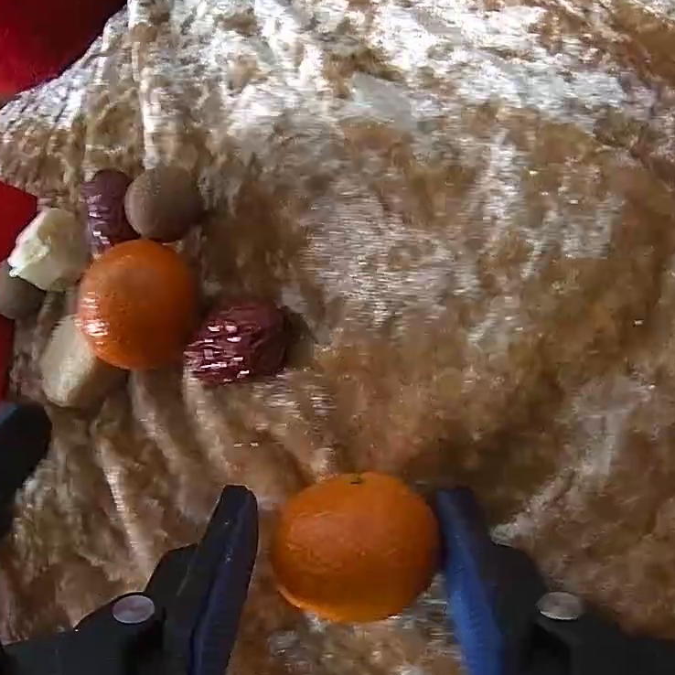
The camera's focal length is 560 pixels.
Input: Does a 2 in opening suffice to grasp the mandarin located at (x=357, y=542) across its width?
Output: Yep.
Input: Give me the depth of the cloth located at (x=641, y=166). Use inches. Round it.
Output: 4 in.
